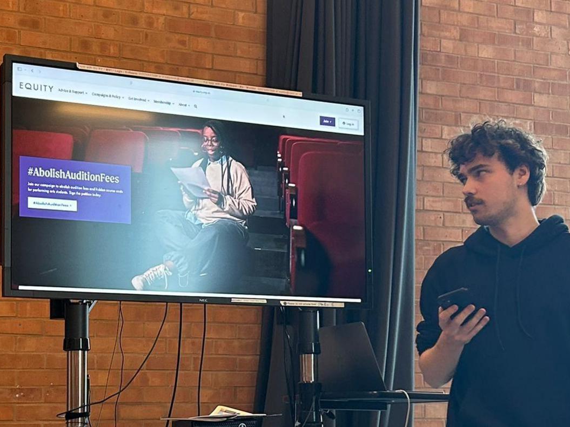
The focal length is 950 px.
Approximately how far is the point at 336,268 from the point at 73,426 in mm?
910

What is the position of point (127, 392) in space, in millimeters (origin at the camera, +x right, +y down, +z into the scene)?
(-575, 652, 3481)

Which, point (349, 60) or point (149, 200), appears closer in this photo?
point (149, 200)

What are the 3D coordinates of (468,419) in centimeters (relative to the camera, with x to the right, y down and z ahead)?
(47, 53, 246)

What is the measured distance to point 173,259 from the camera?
2.61m

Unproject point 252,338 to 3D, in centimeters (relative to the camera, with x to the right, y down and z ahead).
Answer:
(-13, 48, 370)

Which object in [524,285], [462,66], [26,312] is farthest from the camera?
[462,66]

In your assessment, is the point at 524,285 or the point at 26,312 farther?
the point at 26,312

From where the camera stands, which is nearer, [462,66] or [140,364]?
[140,364]

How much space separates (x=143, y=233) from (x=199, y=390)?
1.10m

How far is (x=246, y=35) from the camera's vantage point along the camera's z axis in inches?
151

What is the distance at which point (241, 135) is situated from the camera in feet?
9.08

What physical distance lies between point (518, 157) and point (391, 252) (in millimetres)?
1069

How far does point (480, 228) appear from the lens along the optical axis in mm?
2650

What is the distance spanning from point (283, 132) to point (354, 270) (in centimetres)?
47

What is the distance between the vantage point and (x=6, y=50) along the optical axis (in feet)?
11.3

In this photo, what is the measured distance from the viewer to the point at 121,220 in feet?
8.33

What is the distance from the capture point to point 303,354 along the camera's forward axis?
2.76 metres

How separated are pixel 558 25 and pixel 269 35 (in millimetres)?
1426

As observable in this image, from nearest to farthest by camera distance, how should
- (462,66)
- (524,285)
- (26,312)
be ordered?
(524,285)
(26,312)
(462,66)

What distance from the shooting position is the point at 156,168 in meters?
2.62

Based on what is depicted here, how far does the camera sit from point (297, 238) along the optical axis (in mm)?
2797

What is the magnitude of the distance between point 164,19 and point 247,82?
0.41 m
